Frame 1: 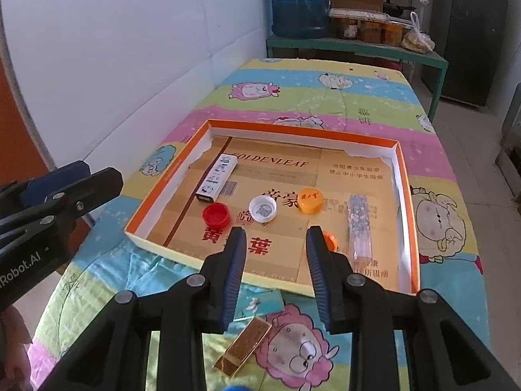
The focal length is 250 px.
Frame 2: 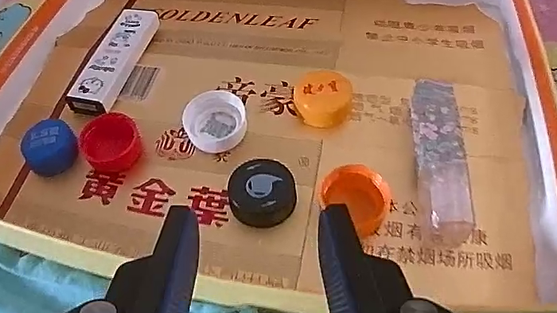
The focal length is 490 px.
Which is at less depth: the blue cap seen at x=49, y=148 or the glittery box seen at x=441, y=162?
glittery box

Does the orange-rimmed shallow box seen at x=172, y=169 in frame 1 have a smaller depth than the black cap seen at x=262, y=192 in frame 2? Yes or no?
no

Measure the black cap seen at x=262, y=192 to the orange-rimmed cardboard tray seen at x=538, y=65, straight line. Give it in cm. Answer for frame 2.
16.0

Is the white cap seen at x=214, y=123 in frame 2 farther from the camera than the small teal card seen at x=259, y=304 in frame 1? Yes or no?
yes

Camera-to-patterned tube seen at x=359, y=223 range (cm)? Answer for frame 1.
24.3

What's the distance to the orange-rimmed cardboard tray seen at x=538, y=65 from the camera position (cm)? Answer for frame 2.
23.1

